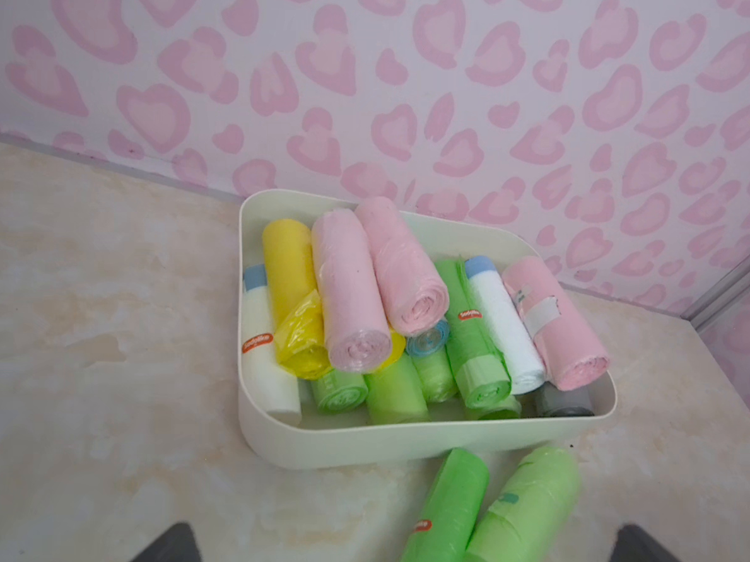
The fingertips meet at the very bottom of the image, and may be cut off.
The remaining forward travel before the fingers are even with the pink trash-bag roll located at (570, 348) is 10.2 in.
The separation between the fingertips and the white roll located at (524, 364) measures 12.3 in.
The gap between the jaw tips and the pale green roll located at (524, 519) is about 10.6 in.
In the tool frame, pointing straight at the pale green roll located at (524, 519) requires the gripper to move down.
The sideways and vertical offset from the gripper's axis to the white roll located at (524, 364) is 4.4 in right and 5.2 in down.
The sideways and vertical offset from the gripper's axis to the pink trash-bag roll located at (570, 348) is 5.9 in right and 4.5 in down.
